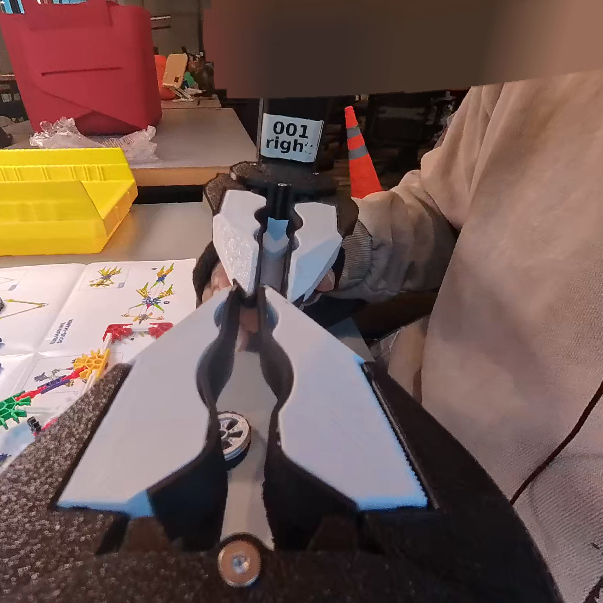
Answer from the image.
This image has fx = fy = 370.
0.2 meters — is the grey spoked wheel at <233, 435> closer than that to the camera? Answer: Nope
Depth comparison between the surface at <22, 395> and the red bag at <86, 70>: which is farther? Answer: red bag at <86, 70>
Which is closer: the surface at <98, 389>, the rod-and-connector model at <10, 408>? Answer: surface at <98, 389>
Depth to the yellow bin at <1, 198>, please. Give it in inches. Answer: 16.6
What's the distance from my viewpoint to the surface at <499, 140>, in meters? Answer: 0.258
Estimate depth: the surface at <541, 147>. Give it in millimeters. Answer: 229
